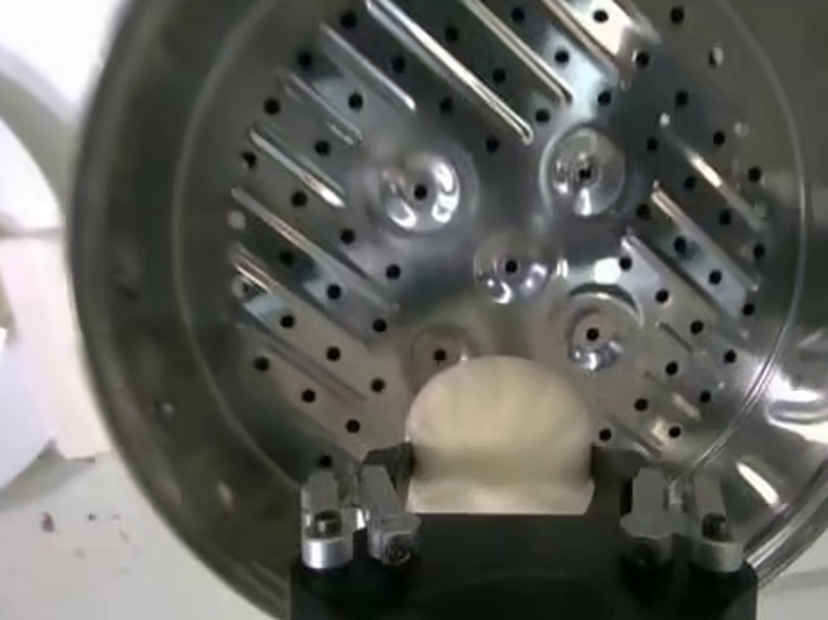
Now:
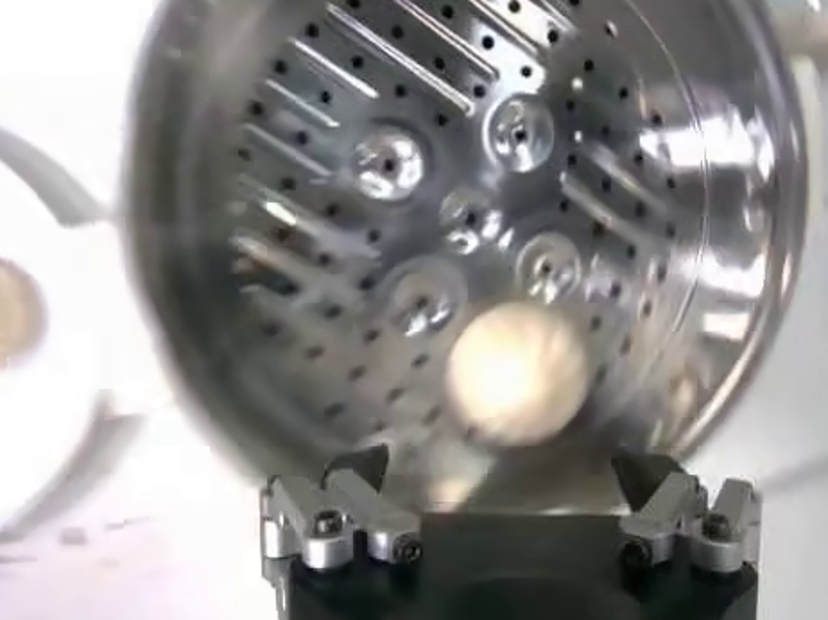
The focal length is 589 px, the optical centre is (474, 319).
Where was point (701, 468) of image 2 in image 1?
hidden
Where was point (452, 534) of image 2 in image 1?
on the gripper
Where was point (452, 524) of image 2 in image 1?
on the gripper
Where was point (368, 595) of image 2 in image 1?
on the gripper
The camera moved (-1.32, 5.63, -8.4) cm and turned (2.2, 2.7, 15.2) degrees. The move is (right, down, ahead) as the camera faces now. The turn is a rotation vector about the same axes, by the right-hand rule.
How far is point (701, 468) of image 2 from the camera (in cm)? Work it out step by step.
Match in image 1: hidden, so can't triangulate
Depth by eye ≈ 57.5 cm
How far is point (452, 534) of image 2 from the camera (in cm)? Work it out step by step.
Match in image 1: it moves with the camera, so can't triangulate
Depth by eye ≈ 15.4 cm
